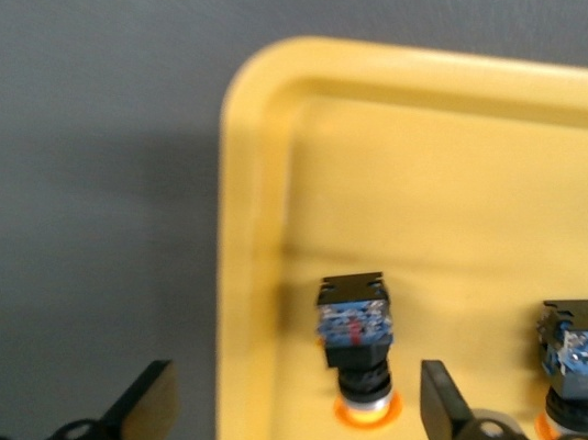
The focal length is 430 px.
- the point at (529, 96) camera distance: 16 centimetres
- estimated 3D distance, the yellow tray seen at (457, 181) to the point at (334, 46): 9 centimetres
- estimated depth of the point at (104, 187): 23 centimetres
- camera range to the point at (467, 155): 19 centimetres
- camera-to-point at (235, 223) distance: 19 centimetres
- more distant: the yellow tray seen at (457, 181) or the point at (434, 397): The yellow tray seen at (457, 181)
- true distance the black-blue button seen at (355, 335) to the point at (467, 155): 10 centimetres
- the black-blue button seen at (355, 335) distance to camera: 20 centimetres
